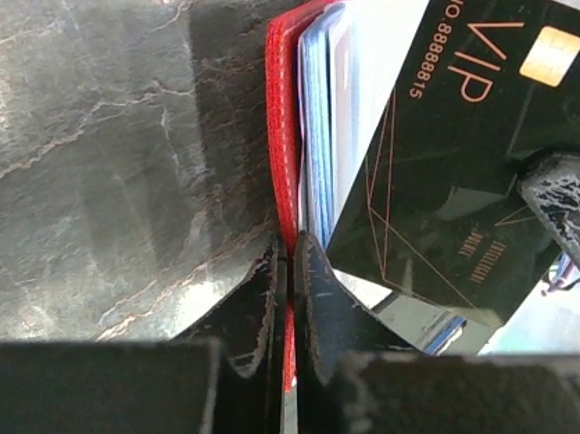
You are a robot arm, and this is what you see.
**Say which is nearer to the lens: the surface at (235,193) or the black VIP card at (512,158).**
The black VIP card at (512,158), I think.

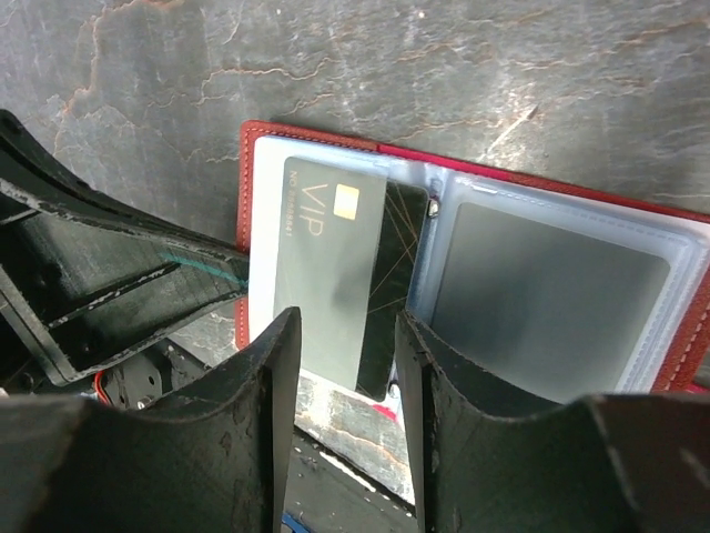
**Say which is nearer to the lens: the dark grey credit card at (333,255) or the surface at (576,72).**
The surface at (576,72), I think.

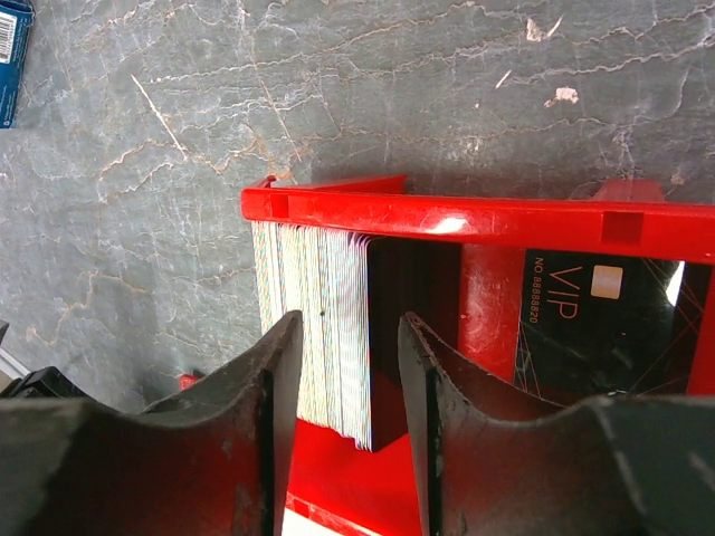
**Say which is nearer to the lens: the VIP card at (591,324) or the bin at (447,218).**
The bin, I think.

